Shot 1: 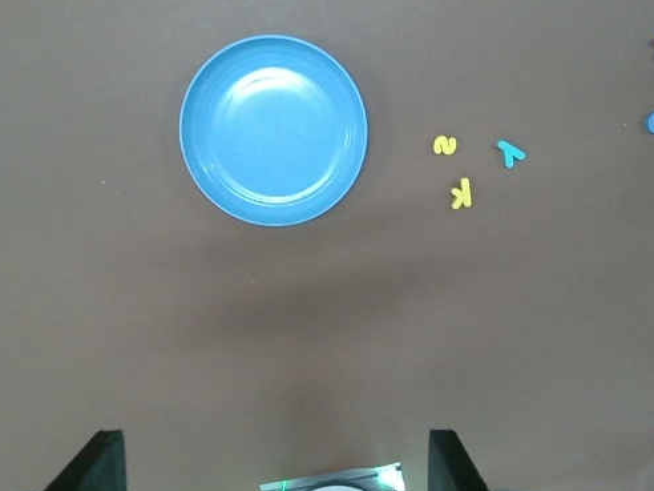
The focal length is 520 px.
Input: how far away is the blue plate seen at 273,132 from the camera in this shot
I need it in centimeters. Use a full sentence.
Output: Measured from the camera, the blue plate seen at 273,132 is 56.0 cm away.
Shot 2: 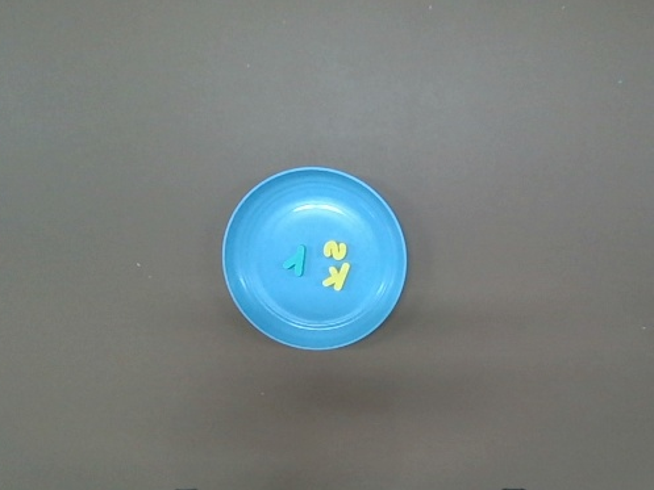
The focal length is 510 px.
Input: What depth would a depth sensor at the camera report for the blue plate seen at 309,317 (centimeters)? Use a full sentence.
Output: The blue plate seen at 309,317 is at a depth of 57.9 cm.
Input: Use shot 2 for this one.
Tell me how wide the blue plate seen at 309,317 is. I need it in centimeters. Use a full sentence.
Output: The blue plate seen at 309,317 is roughly 19.8 cm across.
